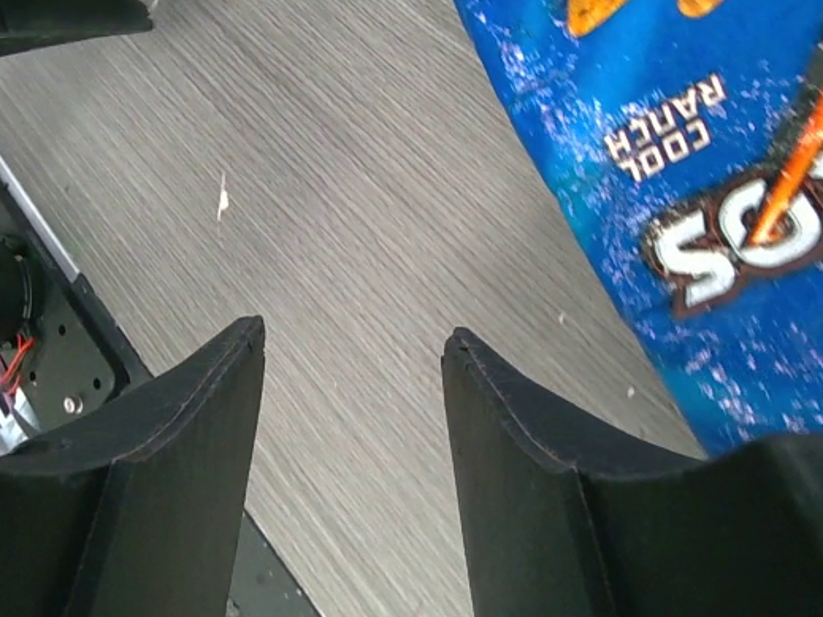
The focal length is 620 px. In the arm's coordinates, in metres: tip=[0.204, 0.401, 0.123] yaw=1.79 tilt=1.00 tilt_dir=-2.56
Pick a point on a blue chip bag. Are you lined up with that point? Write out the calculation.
Blue chip bag: pixel (668, 32)
Going straight down, the gripper lands at: (486, 317)
Error right in the image: about 0.067 m
Error up in the image: about 0.089 m
Image right, in the arm's axes = (cos(yaw), sin(yaw)) = (cos(1.79), sin(1.79)) = (-0.217, 0.976)
Image up, in the arm's axes = (-sin(yaw), cos(yaw)) = (-0.976, -0.217)
Move = error right * image right + error up * image up = 0.067 * (-0.217, 0.976) + 0.089 * (-0.976, -0.217) = (-0.101, 0.046) m
New position = tip + move = (0.204, 0.401) + (-0.101, 0.046) = (0.103, 0.447) m
Distance to move = sqrt((-0.101)^2 + 0.046^2) = 0.111 m
Lined up (within 0.02 m)? 0.111 >= 0.02, so no
